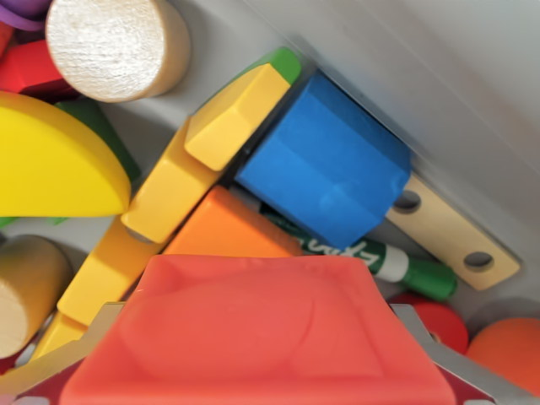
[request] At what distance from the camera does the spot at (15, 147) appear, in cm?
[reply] 13.8 cm.
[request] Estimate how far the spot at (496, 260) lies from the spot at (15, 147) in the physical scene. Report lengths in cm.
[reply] 20.9 cm.
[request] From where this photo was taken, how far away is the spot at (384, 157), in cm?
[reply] 15.6 cm.
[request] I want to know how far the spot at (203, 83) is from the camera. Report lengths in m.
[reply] 0.195 m.
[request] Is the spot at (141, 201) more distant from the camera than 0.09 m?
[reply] Yes.
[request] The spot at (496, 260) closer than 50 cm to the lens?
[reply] Yes.
